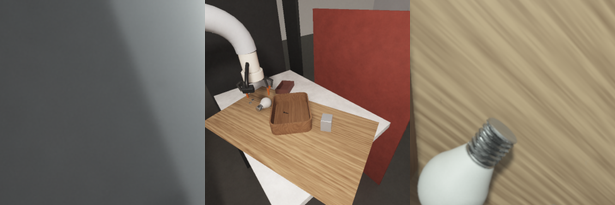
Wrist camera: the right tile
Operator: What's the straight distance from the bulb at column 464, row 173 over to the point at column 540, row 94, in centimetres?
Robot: 8.0
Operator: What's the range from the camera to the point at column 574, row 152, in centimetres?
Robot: 16.8
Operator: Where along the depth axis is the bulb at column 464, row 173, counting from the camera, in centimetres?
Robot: 11.9
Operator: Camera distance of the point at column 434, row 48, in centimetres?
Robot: 13.9
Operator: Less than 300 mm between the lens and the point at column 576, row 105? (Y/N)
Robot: Y
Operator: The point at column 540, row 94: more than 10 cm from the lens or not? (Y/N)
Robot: Y
